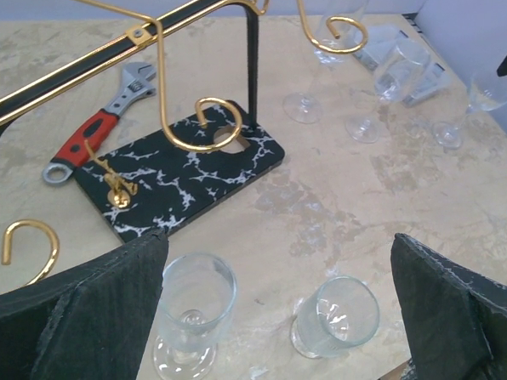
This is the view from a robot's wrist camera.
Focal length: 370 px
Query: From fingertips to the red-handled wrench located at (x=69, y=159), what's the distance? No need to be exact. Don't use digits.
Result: four hundred thirty-one millimetres
